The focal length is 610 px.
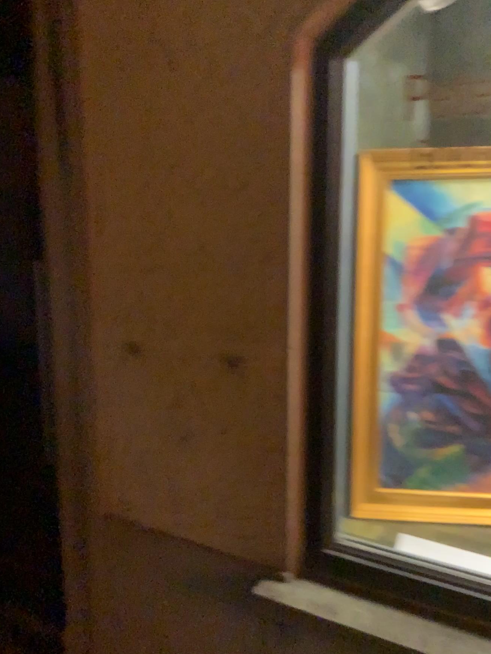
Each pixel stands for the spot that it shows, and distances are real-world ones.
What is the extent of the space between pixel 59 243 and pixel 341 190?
0.73 m

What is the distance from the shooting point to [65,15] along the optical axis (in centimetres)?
139

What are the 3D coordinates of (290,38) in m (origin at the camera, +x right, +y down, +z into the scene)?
(0.09, -0.55, 1.14)

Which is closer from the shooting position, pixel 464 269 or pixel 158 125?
pixel 158 125

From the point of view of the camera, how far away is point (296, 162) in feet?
3.86

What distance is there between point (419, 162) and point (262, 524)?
89 centimetres

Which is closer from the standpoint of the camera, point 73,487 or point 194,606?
point 194,606

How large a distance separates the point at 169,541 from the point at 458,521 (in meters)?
0.71

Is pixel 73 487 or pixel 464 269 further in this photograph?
pixel 73 487

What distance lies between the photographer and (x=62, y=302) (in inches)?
61.6

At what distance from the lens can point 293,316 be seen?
48.6 inches

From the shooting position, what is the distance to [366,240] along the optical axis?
1482 millimetres

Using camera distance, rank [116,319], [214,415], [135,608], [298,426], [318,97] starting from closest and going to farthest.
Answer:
[318,97], [298,426], [214,415], [116,319], [135,608]

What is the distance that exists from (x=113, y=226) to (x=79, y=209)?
0.10 metres

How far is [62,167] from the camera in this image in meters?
1.48

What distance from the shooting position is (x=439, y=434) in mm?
1533

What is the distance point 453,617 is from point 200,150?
1072 millimetres

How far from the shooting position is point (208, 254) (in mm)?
1310

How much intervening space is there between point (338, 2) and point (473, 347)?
0.86 metres

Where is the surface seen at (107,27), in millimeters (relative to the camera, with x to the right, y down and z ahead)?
(-311, -677, 1349)

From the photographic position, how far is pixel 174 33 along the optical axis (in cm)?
126

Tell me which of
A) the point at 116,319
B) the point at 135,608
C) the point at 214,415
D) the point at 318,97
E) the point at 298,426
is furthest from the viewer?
the point at 135,608

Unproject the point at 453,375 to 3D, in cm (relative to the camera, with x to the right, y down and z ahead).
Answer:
(52, 12, 152)
